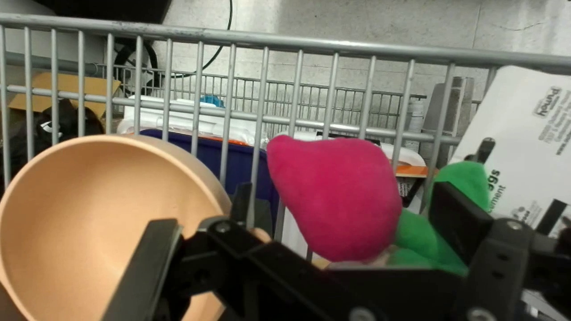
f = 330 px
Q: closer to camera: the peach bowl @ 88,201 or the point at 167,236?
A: the point at 167,236
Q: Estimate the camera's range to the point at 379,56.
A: 17.8 cm
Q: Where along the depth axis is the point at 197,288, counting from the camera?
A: 10.7 cm
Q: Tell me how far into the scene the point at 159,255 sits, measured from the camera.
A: 9.6 cm
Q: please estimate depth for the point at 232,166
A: 59.0 cm
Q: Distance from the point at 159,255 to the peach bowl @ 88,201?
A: 13.0 cm
